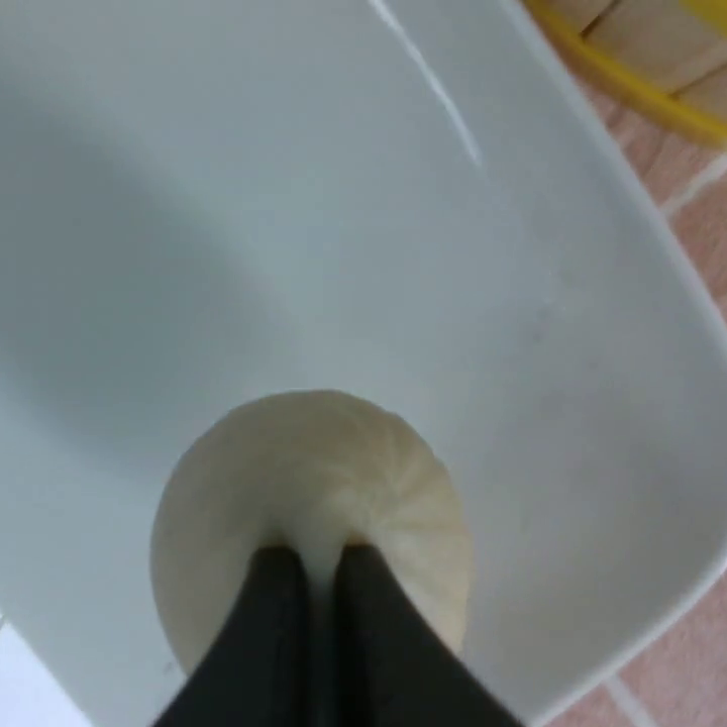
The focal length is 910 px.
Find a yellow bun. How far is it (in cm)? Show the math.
Pixel: (310, 476)
Edge pixels: (151, 540), (462, 514)
Apparent size = √((462 − 151)² + (540 − 514)²) = 312 px
True size ≈ 4.3 cm
Depth = focal length × true size / apparent size = 910 × 4.3 / 312 = 12.5 cm
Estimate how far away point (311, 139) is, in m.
0.178
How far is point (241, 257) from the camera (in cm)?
18.2
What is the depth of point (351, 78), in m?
0.174
